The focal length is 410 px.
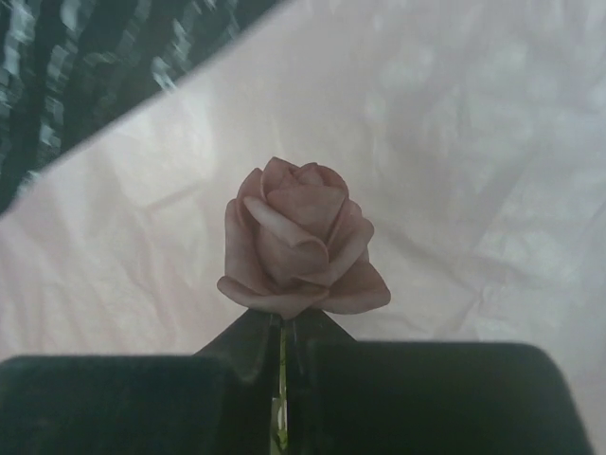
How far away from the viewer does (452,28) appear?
0.219 metres

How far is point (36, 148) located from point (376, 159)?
29.5 centimetres

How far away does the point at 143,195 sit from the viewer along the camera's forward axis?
28.1 centimetres

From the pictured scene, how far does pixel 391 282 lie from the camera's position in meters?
0.251

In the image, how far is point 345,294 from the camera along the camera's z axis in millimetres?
112

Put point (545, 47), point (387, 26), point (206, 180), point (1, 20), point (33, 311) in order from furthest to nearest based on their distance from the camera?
point (1, 20) > point (33, 311) > point (206, 180) > point (387, 26) > point (545, 47)

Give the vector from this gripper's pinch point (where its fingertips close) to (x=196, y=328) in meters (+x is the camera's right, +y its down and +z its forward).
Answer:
(-0.072, 0.054, 0.150)

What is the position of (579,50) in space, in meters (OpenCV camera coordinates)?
(0.133, -0.085, 0.201)

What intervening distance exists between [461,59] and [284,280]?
17.5 cm

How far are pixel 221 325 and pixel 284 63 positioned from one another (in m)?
0.183

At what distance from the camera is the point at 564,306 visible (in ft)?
0.716

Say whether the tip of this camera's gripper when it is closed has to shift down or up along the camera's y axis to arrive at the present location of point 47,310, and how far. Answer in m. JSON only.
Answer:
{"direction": "down", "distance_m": 0.043}

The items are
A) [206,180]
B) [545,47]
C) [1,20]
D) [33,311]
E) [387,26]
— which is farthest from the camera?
[1,20]

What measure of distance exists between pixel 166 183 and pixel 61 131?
0.425ft

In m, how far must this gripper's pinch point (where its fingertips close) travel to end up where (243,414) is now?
0.099

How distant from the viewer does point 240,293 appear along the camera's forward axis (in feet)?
0.356

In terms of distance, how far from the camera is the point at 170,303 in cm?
30.1

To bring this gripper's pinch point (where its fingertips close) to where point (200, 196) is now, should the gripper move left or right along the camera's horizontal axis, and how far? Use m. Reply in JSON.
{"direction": "left", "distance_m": 0.064}

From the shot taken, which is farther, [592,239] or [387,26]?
[387,26]

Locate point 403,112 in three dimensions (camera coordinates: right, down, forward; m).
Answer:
(0.057, -0.065, 0.234)

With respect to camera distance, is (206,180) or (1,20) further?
(1,20)

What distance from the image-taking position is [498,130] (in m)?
0.218

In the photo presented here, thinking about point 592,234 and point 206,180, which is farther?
point 206,180

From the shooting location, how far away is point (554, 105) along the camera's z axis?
0.208 m

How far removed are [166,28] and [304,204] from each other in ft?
0.779

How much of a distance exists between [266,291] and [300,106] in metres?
0.173

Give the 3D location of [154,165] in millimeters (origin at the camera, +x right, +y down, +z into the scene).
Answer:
(-101, -42, 276)
